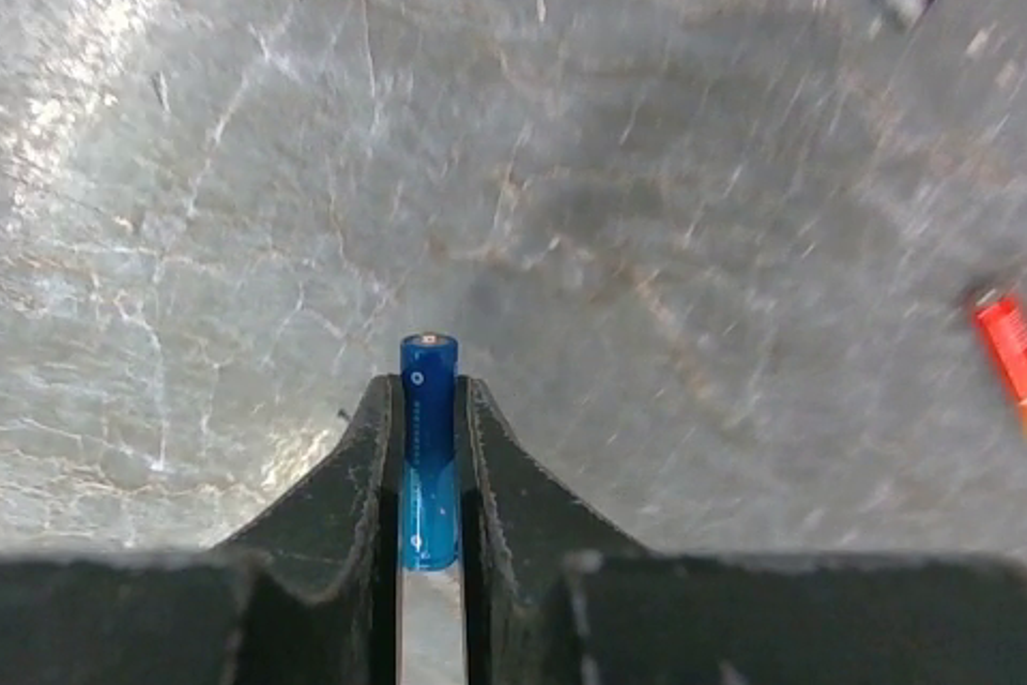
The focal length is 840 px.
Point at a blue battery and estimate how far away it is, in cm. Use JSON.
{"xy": [428, 352], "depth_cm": 14.3}
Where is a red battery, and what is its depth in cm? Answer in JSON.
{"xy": [998, 315], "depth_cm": 19.4}
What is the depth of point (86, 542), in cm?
19.8
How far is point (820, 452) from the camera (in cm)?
20.8
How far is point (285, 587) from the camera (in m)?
0.041
